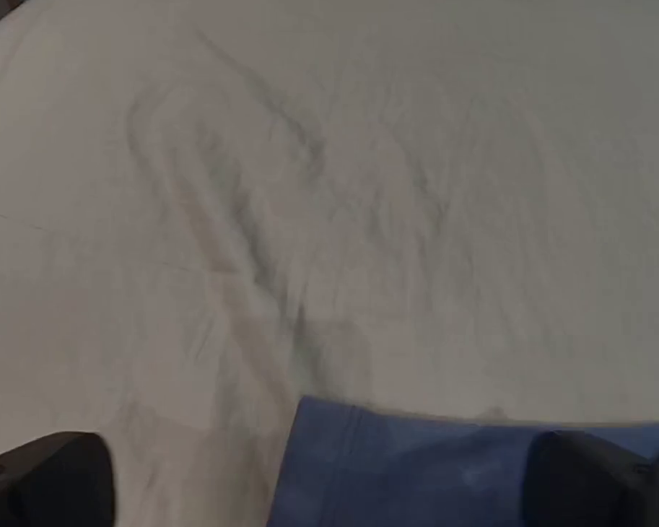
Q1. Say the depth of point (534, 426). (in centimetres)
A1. 11.8

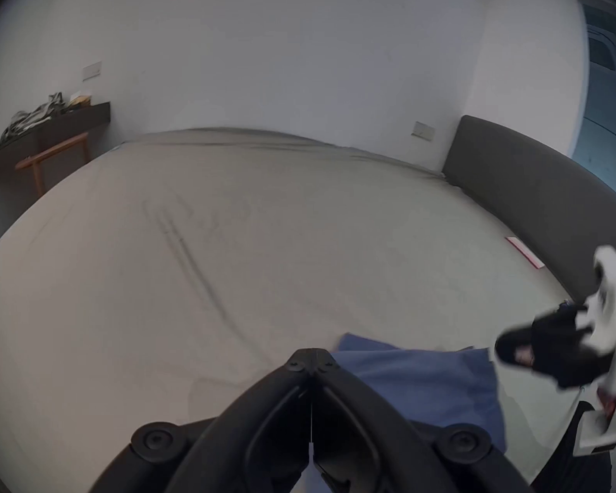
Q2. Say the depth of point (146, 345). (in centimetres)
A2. 18.0

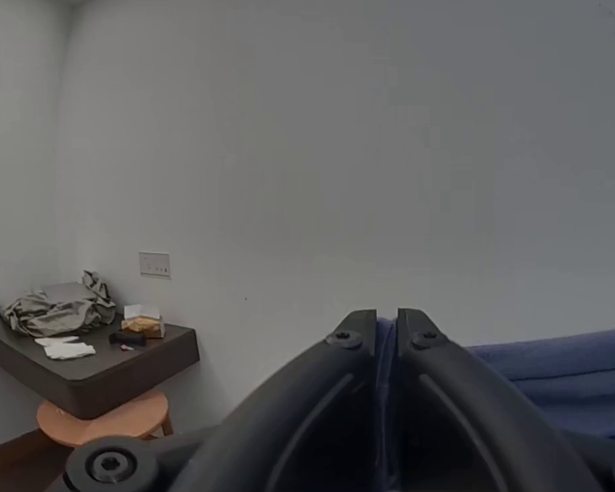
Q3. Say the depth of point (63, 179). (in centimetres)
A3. 174.2

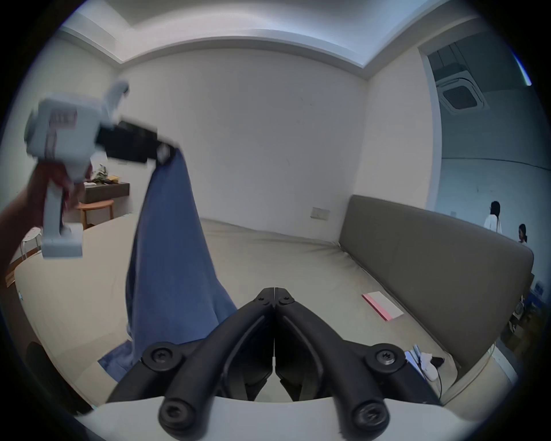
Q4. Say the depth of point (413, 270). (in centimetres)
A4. 60.3

